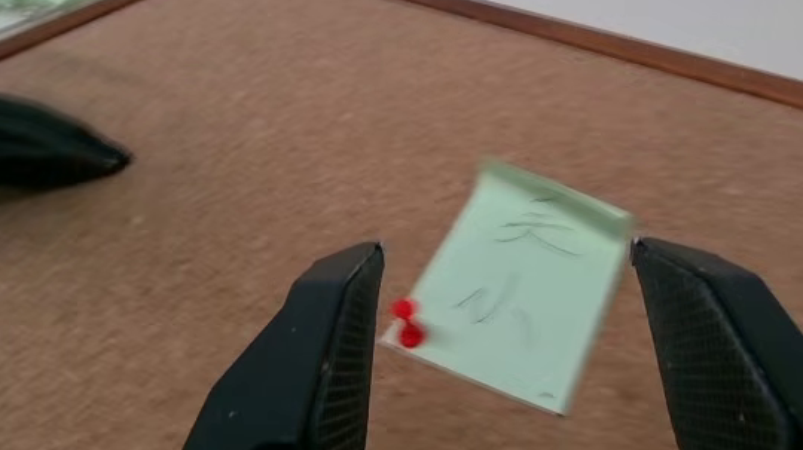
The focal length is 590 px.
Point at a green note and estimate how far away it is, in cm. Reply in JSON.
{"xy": [518, 282], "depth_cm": 17.1}
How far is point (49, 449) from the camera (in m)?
0.140
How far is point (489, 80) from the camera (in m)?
0.253
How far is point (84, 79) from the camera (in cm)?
27.0
